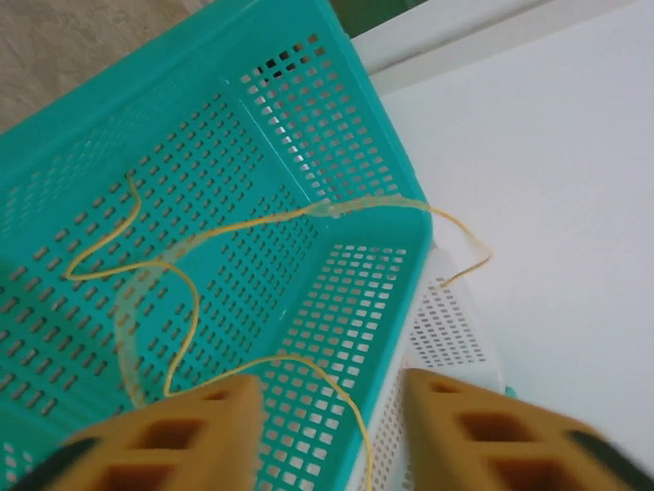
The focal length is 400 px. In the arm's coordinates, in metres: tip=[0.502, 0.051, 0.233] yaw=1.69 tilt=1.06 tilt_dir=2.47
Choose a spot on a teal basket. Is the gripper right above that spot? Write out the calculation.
Teal basket: pixel (246, 115)
Going straight down, the gripper lands at: (34, 349)
Gap right in the picture ≈ 0.131 m
Gap up in the picture ≈ 0.196 m
Picture right, in the arm's axes = (cos(yaw), sin(yaw)) = (cos(1.69), sin(1.69)) = (-0.119, 0.993)
Picture up, in the arm's axes = (-sin(yaw), cos(yaw)) = (-0.993, -0.119)
Move = gap right × picture right + gap up × picture up = 0.131 × (-0.119, 0.993) + 0.196 × (-0.993, -0.119) = (-0.210, 0.107) m
Goal = tip + move = (0.502, 0.051) + (-0.210, 0.107) = (0.292, 0.158) m
Distance to move = √((-0.210)² + 0.107²) = 0.236 m
Lined up (within 0.02 m)? 0.236 ≥ 0.02, so no
